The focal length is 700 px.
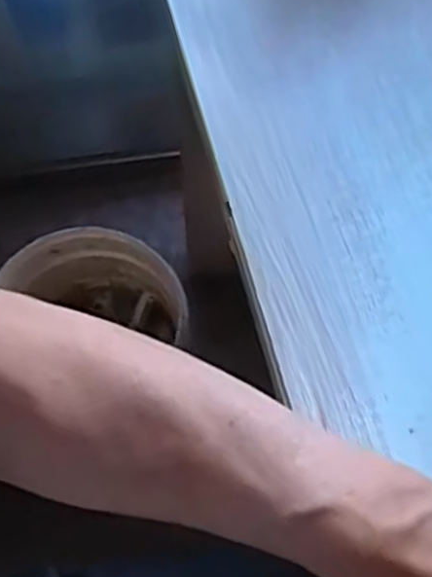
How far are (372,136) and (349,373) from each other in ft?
0.53

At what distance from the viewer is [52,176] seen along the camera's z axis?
124.8 centimetres

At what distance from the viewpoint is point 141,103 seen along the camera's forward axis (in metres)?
1.43

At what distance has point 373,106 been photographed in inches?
17.79

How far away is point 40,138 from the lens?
145.4cm

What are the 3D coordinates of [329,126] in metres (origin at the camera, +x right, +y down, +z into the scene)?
(0.073, -0.103, 0.447)

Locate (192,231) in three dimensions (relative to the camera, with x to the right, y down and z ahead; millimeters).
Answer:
(-40, -100, 1243)

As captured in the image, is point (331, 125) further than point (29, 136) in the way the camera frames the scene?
No

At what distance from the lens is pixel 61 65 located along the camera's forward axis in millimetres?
1345

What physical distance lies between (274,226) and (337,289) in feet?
0.17

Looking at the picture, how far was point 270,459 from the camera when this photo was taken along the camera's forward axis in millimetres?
307

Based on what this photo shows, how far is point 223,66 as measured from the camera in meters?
0.46

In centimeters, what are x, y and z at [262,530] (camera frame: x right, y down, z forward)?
(2.1, 10.7, 30.8)

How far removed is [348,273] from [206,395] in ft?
0.42

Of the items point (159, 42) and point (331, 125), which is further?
point (159, 42)

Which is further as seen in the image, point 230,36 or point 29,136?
point 29,136

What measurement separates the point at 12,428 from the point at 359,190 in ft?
0.80

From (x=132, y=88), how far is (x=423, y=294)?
112.6 cm

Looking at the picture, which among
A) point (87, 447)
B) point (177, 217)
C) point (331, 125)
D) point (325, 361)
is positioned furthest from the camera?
point (177, 217)

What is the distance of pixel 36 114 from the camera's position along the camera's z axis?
1.42m

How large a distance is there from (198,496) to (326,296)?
5.40 inches

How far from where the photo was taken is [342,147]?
0.44m

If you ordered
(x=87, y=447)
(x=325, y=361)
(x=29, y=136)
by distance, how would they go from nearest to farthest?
(x=87, y=447), (x=325, y=361), (x=29, y=136)
